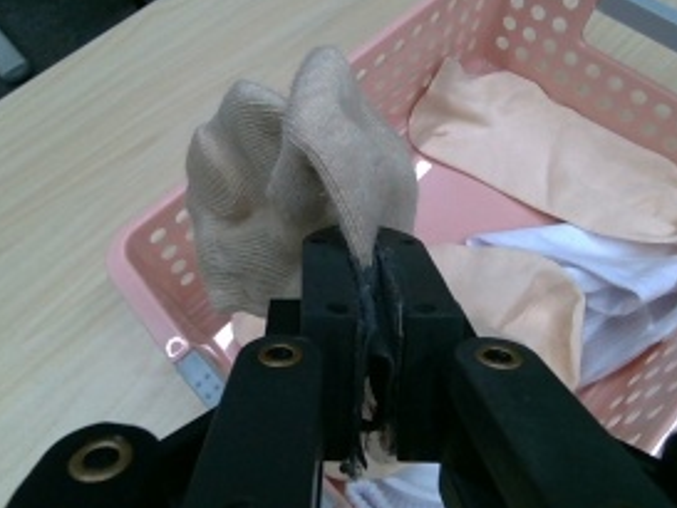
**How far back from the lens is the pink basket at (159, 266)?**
It's 10.3 in away.

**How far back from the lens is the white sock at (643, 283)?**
Maybe 10.2 in.

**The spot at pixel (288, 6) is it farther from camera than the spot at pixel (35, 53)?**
no

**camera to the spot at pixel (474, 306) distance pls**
Estimated at 10.5 in.

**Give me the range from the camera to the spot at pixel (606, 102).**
Looks like 13.1 in.

